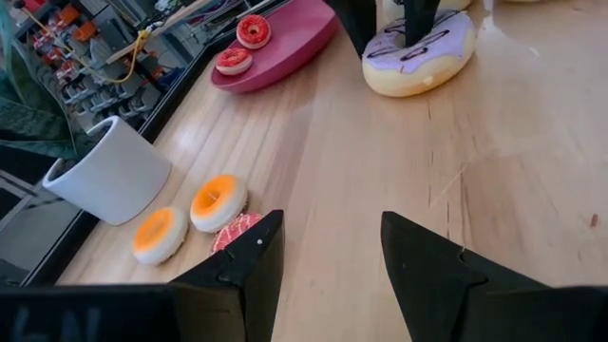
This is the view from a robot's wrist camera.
If this photo were printed on thin paper and viewed from the front, which side would the donut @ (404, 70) be on, right or left?
(1) right (2) left
Answer: 1
Which half of the frame is the worse place to drop a tool that must not touch the donut, left or right?
(1) right (2) left
Answer: 1
